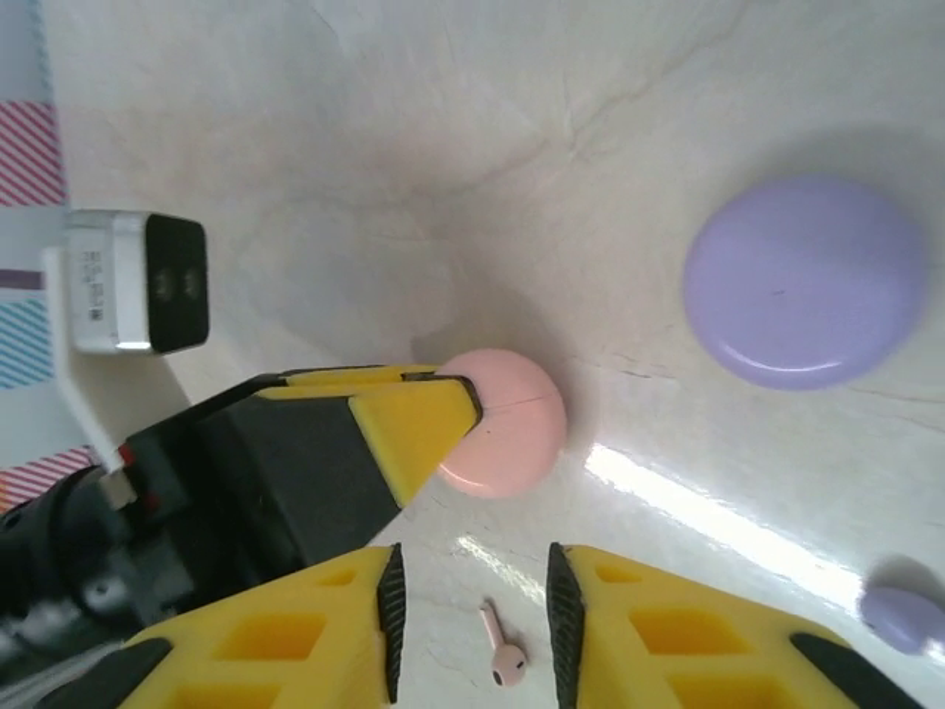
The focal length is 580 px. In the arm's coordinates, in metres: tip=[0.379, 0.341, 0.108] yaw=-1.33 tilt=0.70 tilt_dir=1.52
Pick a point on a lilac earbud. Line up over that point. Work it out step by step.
Lilac earbud: pixel (904, 619)
Spot straight below the gripper: (691, 400)
Error right in the picture ≈ 0.057 m
Error up in the picture ≈ -0.042 m
Picture right, in the arm's axes = (cos(yaw), sin(yaw)) = (cos(-1.33), sin(-1.33)) = (0.238, -0.971)
Picture up, in the arm's axes = (-sin(yaw), cos(yaw)) = (0.971, 0.238)
Move = error right × picture right + error up × picture up = 0.057 × (0.238, -0.971) + (-0.042) × (0.971, 0.238) = (-0.027, -0.065) m
Goal = tip + move = (0.379, 0.341) + (-0.027, -0.065) = (0.352, 0.276) m
Distance to move = √((-0.027)² + (-0.065)²) = 0.070 m
Lined up before the move (within 0.02 m)? 0.070 ≥ 0.02, so no
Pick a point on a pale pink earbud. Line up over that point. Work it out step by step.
Pale pink earbud: pixel (510, 660)
Spot straight below the gripper: (691, 400)
Error right in the picture ≈ -0.061 m
Error up in the picture ≈ -0.125 m
Picture right, in the arm's axes = (cos(yaw), sin(yaw)) = (cos(-1.33), sin(-1.33)) = (0.238, -0.971)
Picture up, in the arm's axes = (-sin(yaw), cos(yaw)) = (0.971, 0.238)
Move = error right × picture right + error up × picture up = -0.061 × (0.238, -0.971) + (-0.125) × (0.971, 0.238) = (-0.136, 0.029) m
Goal = tip + move = (0.379, 0.341) + (-0.136, 0.029) = (0.243, 0.370) m
Distance to move = √((-0.136)² + 0.029²) = 0.139 m
Lined up before the move (within 0.02 m)? 0.139 ≥ 0.02, so no
